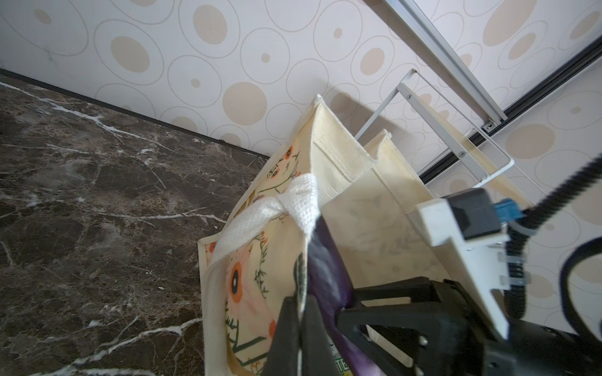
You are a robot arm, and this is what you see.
> If you measured from the camera, how much farther would the point at (403, 117) be than the point at (265, 42) in cm? No need to be exact. Answer in JSON.
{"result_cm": 22}
> If I'm looking through this camera, how far away is the point at (412, 317) in cm? No need to be exact. Answer in JSON.
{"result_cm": 15}
> Which one is deeper in the image, the point at (537, 311) or the point at (317, 49)? Answer in JSON.
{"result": "point at (537, 311)"}
> the depth at the point at (297, 109) in cm? No need to be exact. Answer in JSON.
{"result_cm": 55}
> how far away is the point at (58, 81) from the camera in this shot
Use cm. No need to be exact. Answer in JSON.
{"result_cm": 39}
